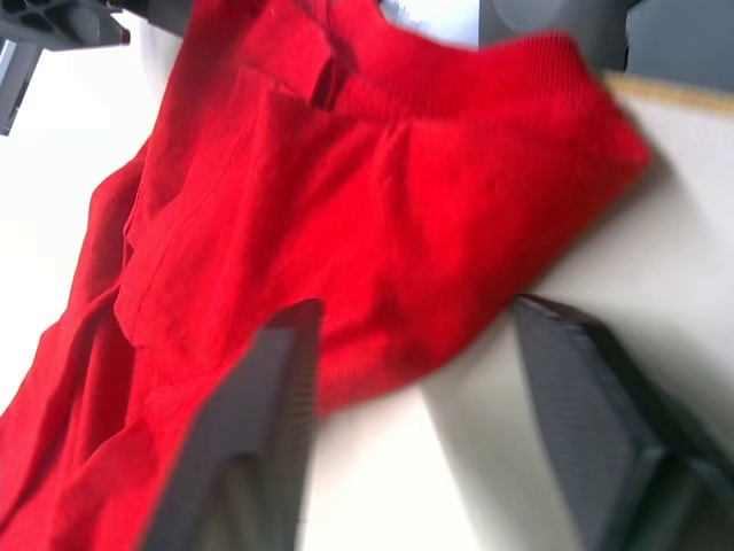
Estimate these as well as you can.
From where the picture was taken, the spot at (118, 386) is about 192 millimetres away.
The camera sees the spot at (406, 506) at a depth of 112 millimetres.
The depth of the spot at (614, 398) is 62 millimetres.
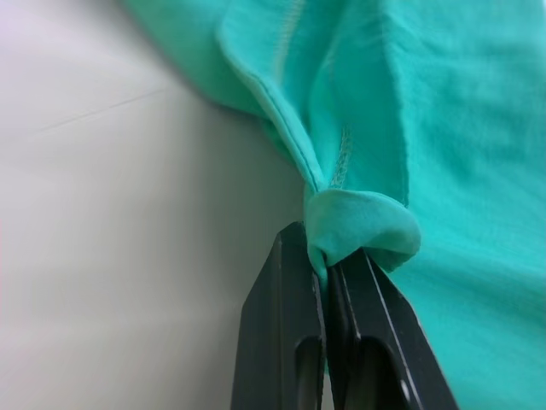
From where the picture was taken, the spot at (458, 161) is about 108 millimetres away.
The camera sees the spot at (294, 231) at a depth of 71 millimetres.
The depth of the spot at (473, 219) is 104 millimetres.
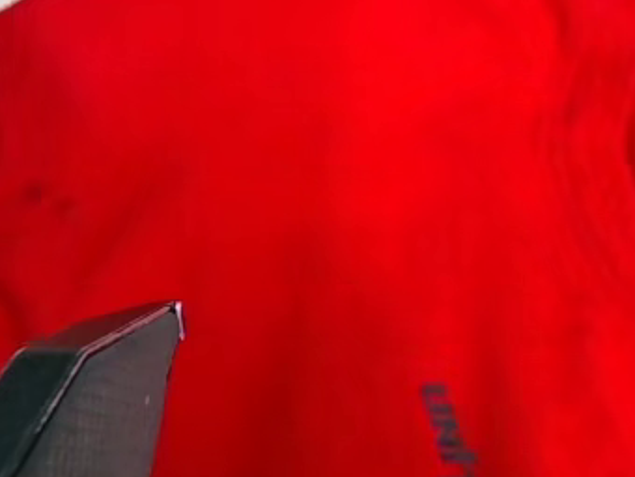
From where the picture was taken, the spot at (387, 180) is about 188 millimetres away.
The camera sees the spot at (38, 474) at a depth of 65 millimetres.
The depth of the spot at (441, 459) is 152 millimetres.
